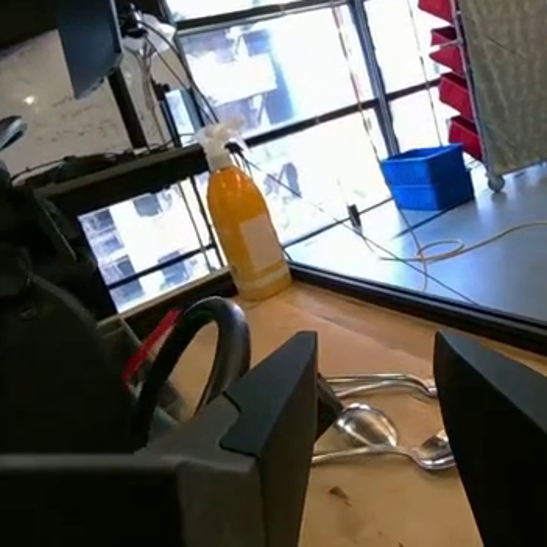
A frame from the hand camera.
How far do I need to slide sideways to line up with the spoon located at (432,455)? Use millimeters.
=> 56 millimeters right
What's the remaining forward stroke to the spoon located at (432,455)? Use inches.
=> 7 inches
